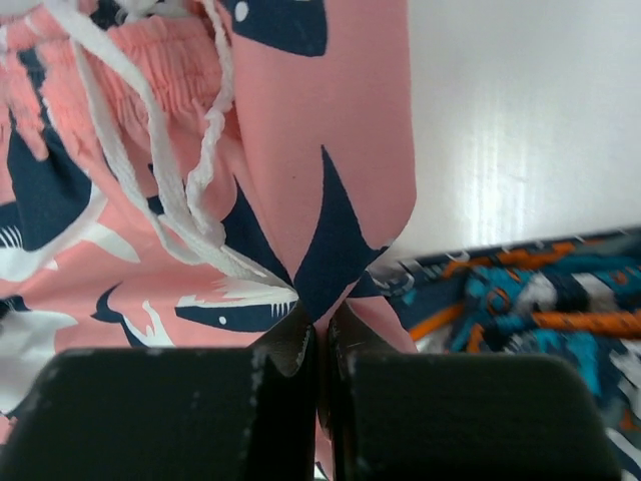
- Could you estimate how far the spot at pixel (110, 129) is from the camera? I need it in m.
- Estimated at 0.152 m.
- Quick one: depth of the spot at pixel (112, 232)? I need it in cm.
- It's about 18.1 cm away.
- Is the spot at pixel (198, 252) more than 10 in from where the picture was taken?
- no
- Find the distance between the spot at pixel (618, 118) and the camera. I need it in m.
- The camera is 0.206 m from the spot at pixel (618, 118).
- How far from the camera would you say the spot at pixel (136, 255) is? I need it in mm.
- Close to 184 mm.
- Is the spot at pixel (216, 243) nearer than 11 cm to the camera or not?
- no
